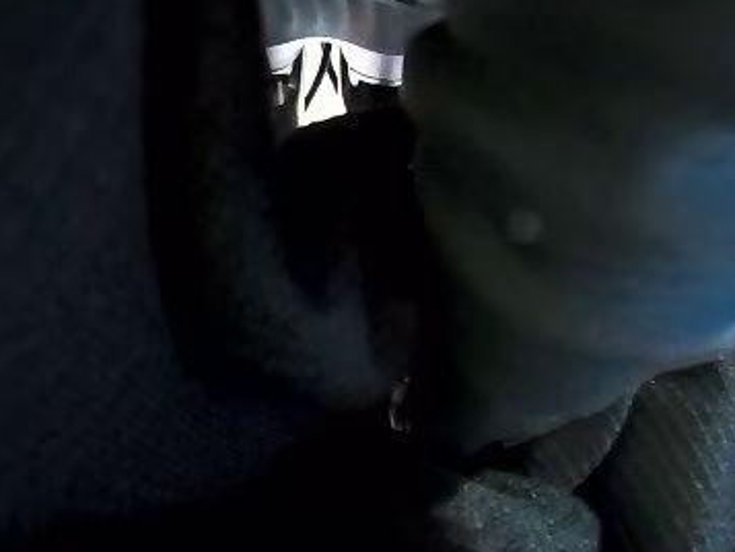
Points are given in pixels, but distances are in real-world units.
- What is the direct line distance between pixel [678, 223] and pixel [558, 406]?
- 22 mm
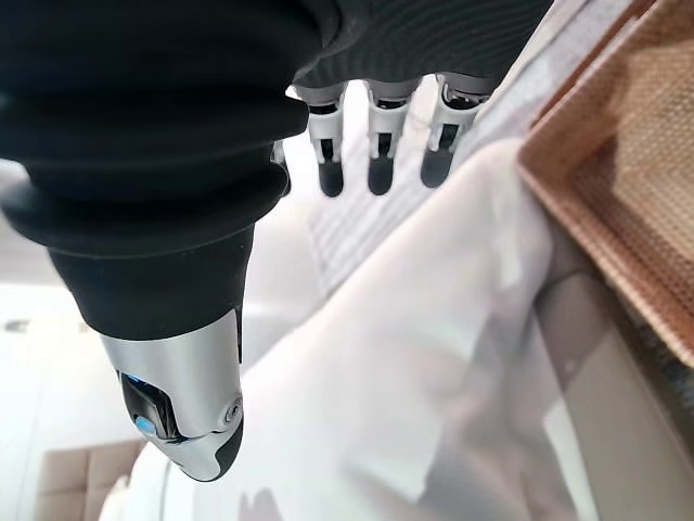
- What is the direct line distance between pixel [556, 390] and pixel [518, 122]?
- 510 mm
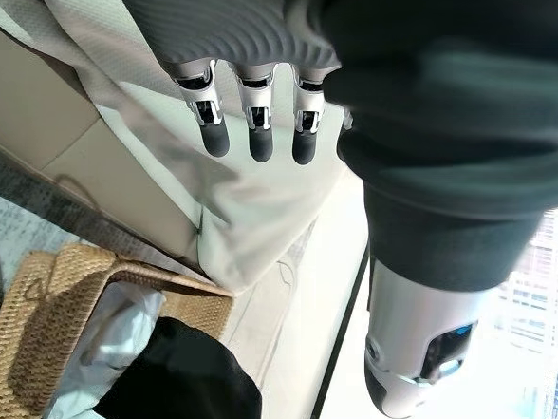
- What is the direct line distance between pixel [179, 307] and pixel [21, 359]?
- 250 mm
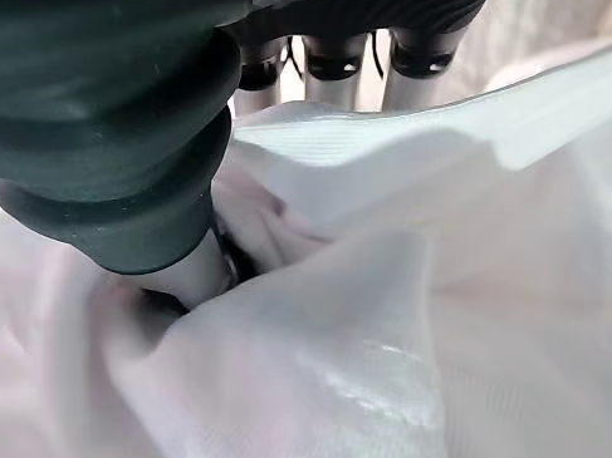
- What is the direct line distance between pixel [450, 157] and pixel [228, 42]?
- 72 mm
